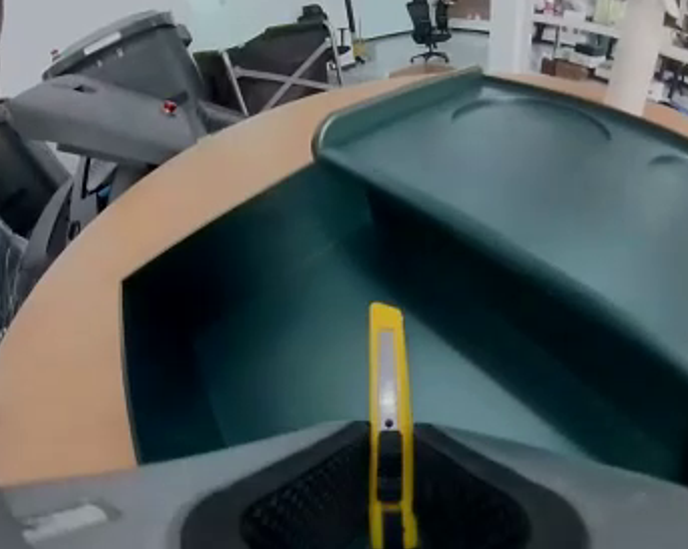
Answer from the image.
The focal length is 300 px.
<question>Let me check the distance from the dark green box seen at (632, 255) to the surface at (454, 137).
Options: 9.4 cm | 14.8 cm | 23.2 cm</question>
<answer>9.4 cm</answer>
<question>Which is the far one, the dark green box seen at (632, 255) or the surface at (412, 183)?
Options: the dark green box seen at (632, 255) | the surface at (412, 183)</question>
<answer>the surface at (412, 183)</answer>
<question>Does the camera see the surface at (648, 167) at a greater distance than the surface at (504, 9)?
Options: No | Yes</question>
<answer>No</answer>
